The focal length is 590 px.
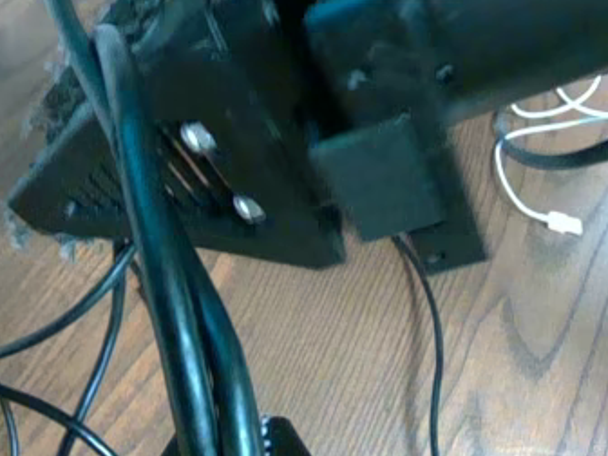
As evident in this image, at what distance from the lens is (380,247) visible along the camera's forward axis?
1.496 ft

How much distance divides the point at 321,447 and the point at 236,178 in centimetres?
29.7

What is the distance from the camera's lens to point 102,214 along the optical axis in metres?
0.138

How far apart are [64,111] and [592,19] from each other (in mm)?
122

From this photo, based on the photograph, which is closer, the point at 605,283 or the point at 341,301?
the point at 341,301

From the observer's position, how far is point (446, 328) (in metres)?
0.434

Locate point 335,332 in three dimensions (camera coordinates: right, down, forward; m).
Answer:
(0.021, 0.073, 0.413)

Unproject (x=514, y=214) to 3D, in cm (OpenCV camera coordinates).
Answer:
(16.8, -1.0, 49.7)

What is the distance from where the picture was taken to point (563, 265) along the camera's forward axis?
48.3cm

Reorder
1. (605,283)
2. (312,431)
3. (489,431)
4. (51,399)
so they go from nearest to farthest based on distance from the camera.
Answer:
1. (51,399)
2. (312,431)
3. (489,431)
4. (605,283)

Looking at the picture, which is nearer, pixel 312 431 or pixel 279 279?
pixel 312 431

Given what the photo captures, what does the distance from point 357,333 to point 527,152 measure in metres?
0.235

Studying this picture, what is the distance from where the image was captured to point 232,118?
4.17 inches

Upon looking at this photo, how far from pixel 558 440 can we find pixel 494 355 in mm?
67

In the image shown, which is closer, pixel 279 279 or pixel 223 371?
pixel 223 371

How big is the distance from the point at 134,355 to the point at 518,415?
0.858 ft

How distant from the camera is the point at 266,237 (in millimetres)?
130

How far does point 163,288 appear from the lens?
0.068m

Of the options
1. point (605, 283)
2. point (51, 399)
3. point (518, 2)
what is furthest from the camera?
point (605, 283)

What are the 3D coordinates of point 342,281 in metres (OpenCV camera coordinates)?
(0.027, 0.039, 0.433)

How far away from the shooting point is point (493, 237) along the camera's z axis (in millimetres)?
482

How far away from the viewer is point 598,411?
42.8cm

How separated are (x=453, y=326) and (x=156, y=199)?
39.3 cm
